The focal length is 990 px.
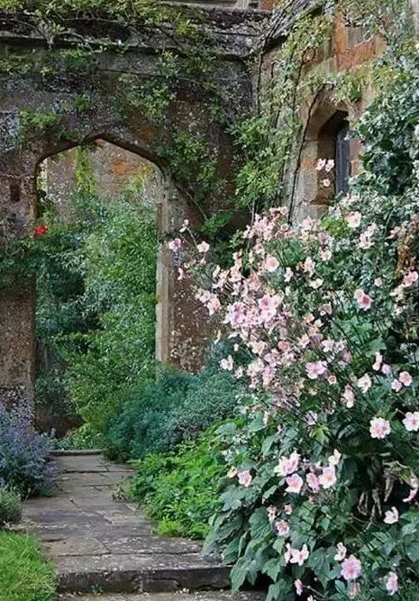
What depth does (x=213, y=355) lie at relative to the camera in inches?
330

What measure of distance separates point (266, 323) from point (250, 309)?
0.39 ft

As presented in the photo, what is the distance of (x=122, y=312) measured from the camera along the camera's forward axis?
10.7 metres

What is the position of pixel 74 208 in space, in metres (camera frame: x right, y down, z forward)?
(-1.89, -1.28, 13.88)

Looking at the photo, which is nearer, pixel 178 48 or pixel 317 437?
pixel 317 437

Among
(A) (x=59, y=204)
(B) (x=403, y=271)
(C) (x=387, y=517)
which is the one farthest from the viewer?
(A) (x=59, y=204)

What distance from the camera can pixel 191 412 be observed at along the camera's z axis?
707 centimetres

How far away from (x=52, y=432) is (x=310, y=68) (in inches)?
139

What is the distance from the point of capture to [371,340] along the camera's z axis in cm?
427

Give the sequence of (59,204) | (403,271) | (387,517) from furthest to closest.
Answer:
(59,204), (403,271), (387,517)

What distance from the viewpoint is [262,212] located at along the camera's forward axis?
8.64 m

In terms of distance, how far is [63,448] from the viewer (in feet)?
34.1

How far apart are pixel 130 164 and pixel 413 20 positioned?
29.8 ft

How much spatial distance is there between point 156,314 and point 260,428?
4.88 meters

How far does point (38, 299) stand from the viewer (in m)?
13.3

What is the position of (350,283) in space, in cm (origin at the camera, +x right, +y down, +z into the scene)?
(65, -8, 457)

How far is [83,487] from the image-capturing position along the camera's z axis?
6.99 meters

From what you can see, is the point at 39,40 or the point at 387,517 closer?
the point at 387,517

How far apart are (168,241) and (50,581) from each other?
16.1 ft

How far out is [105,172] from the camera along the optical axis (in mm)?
14924

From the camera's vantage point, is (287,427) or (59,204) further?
(59,204)

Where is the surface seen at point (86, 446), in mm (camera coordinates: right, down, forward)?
(-1325, 1567, 10658)

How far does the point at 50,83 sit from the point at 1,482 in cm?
397
